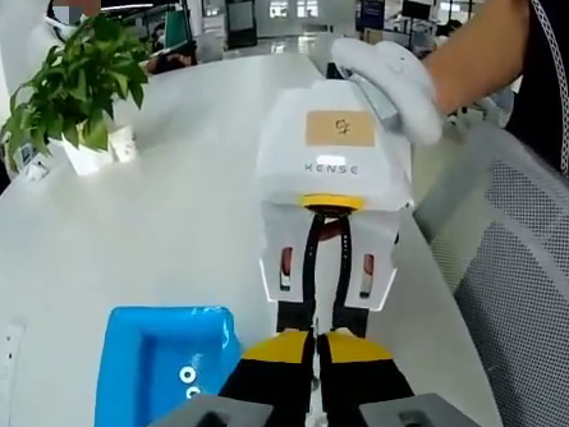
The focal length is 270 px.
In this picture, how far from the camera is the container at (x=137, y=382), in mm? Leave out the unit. 191
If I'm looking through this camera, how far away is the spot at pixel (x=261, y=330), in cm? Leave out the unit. 24
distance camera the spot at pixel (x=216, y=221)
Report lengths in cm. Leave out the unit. 36
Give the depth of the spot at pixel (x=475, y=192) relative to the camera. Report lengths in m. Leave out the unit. 0.26
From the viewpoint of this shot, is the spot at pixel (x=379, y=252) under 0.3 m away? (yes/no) yes
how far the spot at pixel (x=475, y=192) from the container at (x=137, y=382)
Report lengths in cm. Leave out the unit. 42
